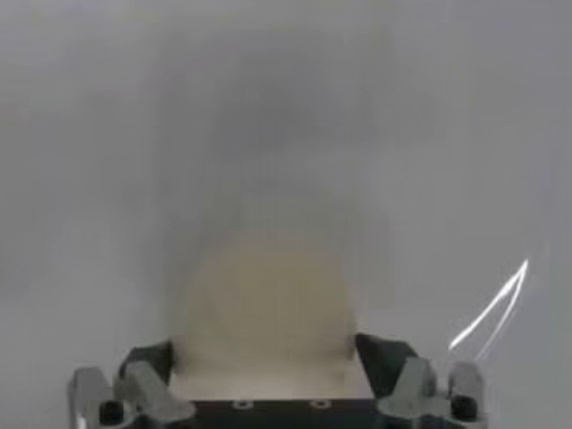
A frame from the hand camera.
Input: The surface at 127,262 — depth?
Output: 0.227 metres
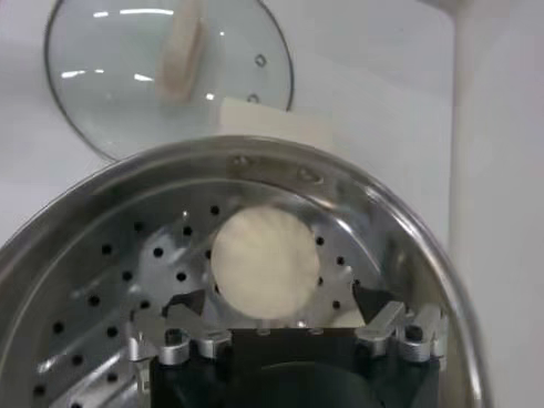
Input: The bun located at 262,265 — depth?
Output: 0.244 metres
